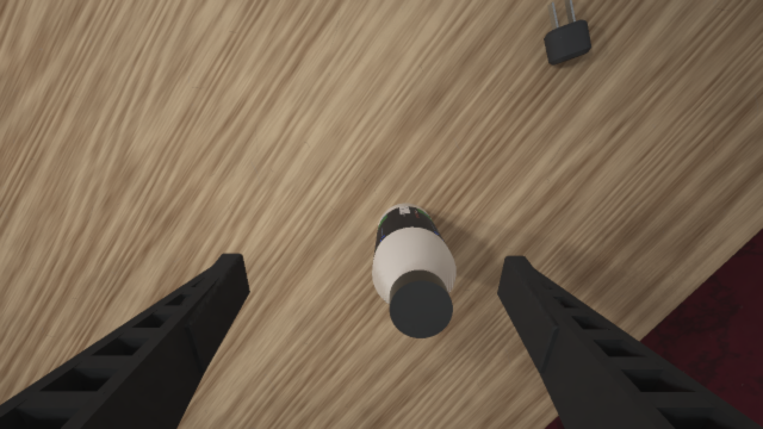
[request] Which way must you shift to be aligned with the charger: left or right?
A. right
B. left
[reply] A.
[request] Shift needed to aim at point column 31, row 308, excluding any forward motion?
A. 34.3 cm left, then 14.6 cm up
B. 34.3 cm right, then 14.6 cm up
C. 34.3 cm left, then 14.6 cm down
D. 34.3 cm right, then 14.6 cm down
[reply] C.
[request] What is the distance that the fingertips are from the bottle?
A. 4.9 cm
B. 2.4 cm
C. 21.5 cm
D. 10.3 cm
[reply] A.
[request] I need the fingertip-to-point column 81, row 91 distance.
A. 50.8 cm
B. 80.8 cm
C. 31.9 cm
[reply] C.
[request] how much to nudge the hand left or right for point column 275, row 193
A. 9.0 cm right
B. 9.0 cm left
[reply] B.
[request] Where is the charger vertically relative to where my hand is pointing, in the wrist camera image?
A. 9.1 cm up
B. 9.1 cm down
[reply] A.
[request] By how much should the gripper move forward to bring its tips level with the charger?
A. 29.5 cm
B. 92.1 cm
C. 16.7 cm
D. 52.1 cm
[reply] C.
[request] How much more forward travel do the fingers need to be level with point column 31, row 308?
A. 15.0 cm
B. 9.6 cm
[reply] A.
